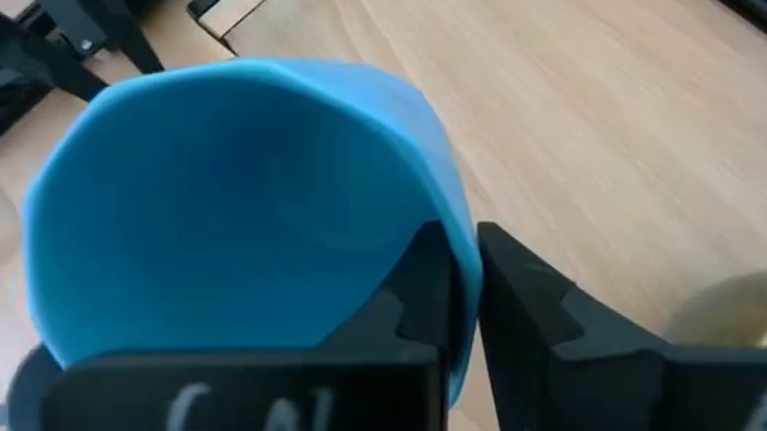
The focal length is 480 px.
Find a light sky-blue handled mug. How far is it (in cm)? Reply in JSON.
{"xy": [240, 185], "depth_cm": 15.4}
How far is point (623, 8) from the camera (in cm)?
25.9
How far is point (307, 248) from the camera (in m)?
0.171
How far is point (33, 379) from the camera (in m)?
0.327
